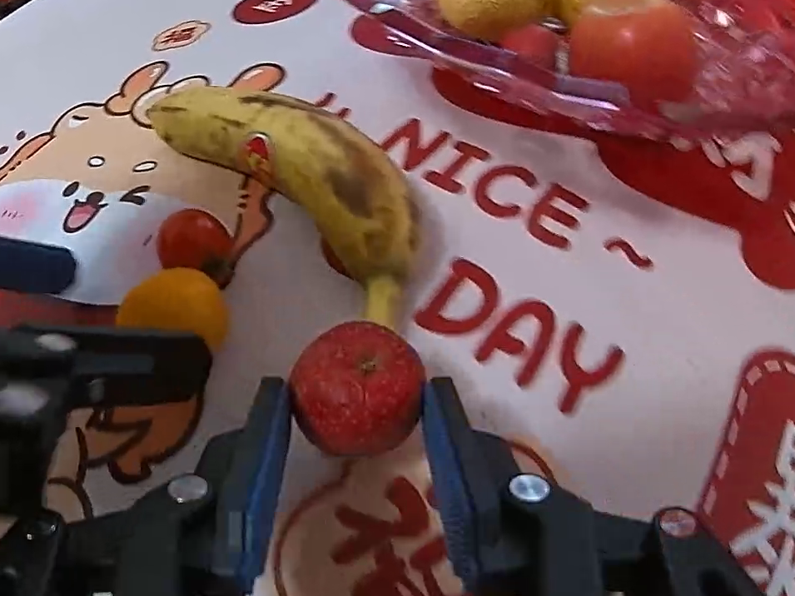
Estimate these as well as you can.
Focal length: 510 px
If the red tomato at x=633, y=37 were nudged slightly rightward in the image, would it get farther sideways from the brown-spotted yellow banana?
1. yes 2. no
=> 1.
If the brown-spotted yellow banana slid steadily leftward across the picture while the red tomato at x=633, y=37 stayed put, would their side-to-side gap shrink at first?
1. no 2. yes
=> 1.
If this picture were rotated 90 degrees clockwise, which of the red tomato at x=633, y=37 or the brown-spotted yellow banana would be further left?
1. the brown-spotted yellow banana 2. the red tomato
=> 1.
